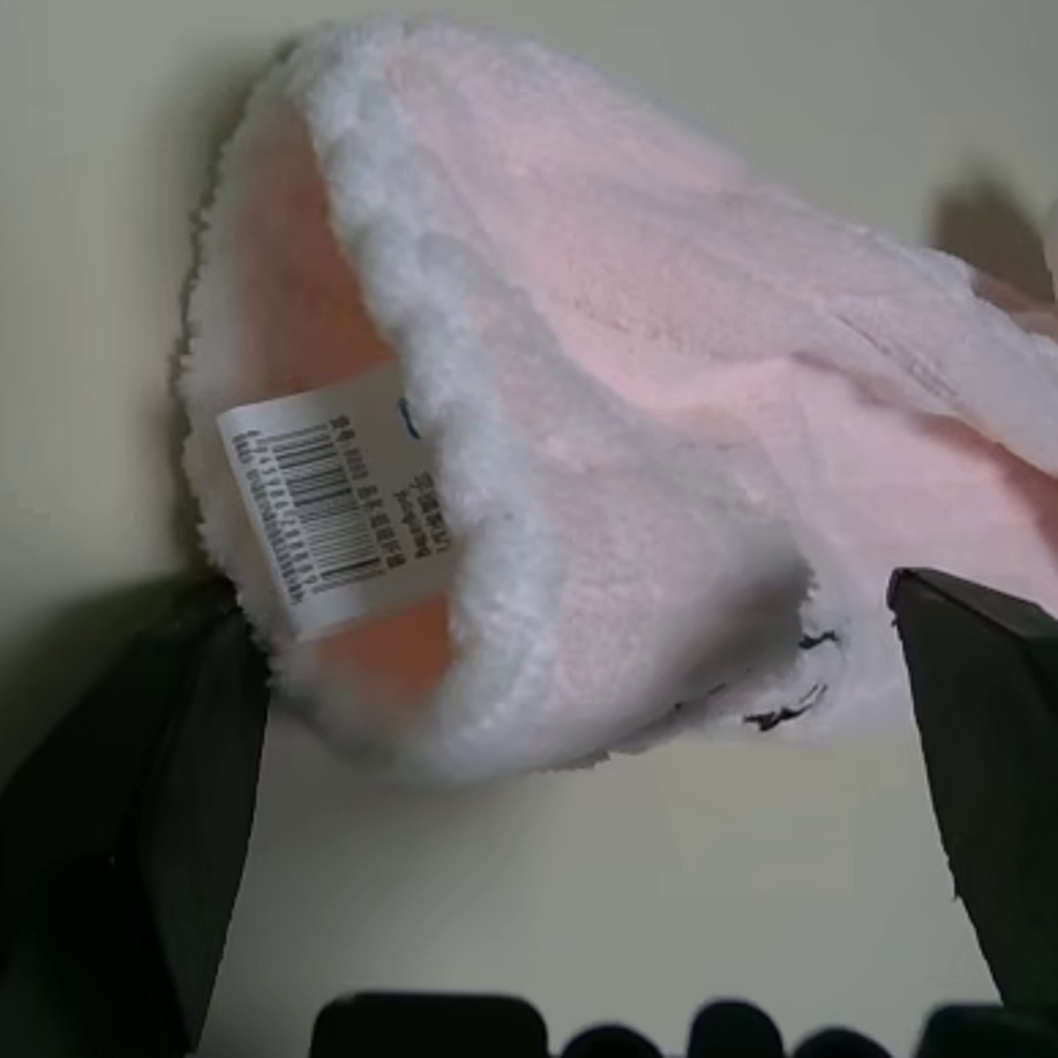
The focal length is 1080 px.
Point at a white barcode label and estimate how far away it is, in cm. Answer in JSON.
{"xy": [331, 497], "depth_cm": 11.4}
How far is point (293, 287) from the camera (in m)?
0.122
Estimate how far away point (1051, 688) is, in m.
0.090
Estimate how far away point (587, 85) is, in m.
0.141
